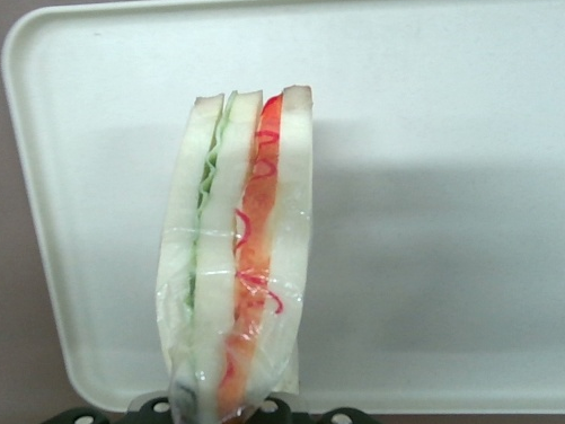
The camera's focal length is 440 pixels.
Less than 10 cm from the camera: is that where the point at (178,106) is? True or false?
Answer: false
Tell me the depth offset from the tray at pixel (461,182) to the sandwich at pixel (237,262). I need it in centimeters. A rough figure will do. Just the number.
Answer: -14
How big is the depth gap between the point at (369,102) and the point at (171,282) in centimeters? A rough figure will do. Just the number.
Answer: 13
